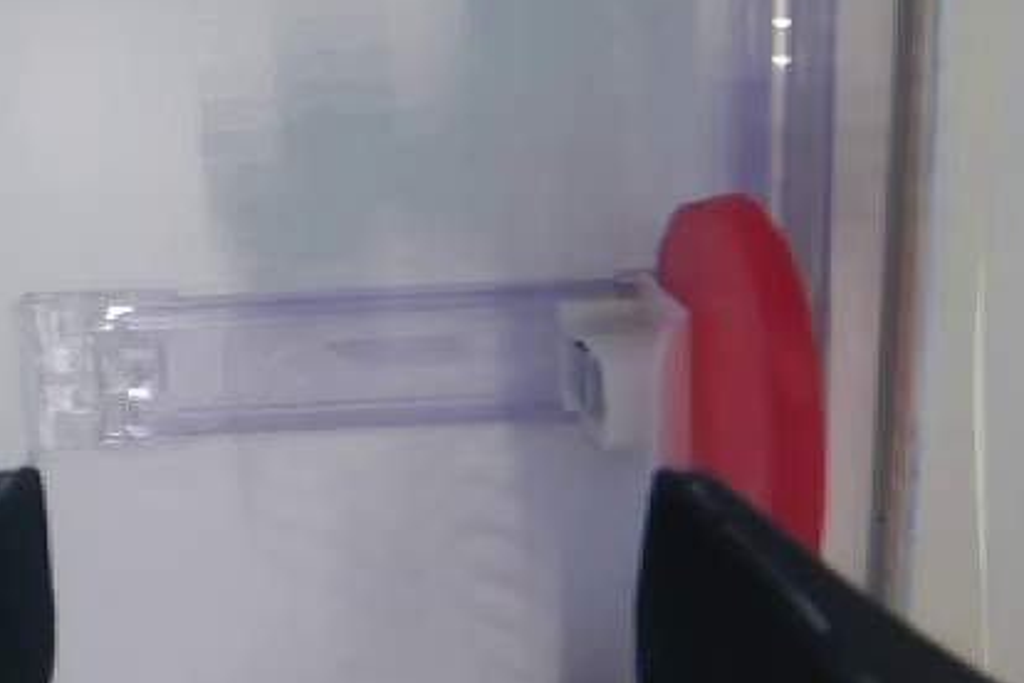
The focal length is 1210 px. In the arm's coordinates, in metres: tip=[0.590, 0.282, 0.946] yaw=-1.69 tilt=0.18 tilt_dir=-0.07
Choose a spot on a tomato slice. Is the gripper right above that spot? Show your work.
Tomato slice: pixel (748, 367)
Where the gripper would land: (342, 225)
Offset right in the image ≈ 0.071 m
Offset up in the image ≈ -0.014 m
Image right, in the arm's axes = (cos(yaw), sin(yaw)) = (cos(-1.69), sin(-1.69)) = (-0.119, -0.993)
Image up, in the arm's axes = (-sin(yaw), cos(yaw)) = (0.993, -0.119)
Move = offset right · image right + offset up · image up = 0.071 · (-0.119, -0.993) + (-0.014) · (0.993, -0.119) = (-0.022, -0.069) m
Target = tip + move = (0.590, 0.282) + (-0.022, -0.069) = (0.568, 0.213) m
Distance to move = √((-0.022)² + (-0.069)²) = 0.072 m
Lined up (within 0.02 m)? 0.072 ≥ 0.02, so no
